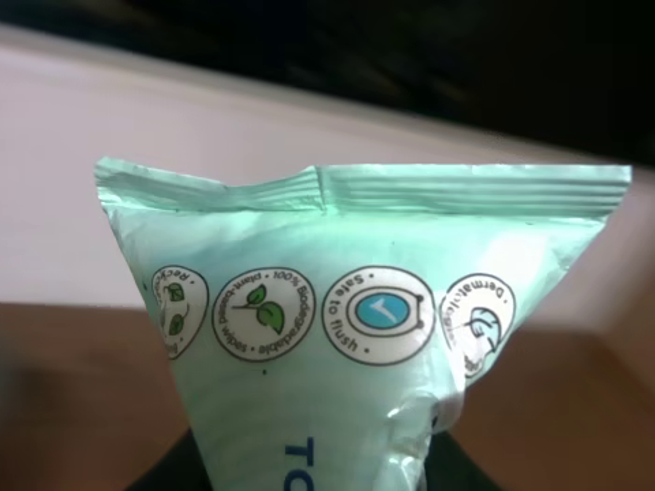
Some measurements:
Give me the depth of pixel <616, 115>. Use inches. 32.9
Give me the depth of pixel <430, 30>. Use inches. 25.1
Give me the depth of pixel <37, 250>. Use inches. 23.8
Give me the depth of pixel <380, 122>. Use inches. 26.1
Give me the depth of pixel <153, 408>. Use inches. 22.4
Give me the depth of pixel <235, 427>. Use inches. 2.5
